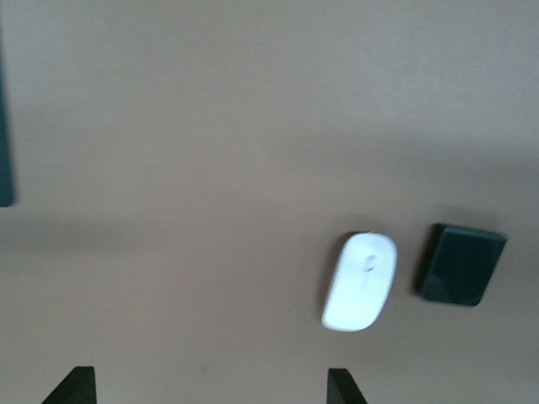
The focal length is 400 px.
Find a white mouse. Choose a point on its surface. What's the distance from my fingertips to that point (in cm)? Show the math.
Where the fingertips would meet: pixel (211, 389), depth ~ 16.4 cm
White mouse: pixel (360, 286), depth ~ 39.7 cm
Forward = object depth - fingertip depth = 39.7 - 16.4 = 23.3 cm
Right of the fingertips ~ 13.6 cm
Down from the fingertips ~ -1.6 cm
Distance = sqrt(forward**2 + right**2 + down**2) = sqrt(23.3**2 + 13.6**2 + (-1.6)**2) = 27.0 cm
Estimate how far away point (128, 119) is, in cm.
35.2
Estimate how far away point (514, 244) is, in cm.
41.9
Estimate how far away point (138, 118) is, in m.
0.352
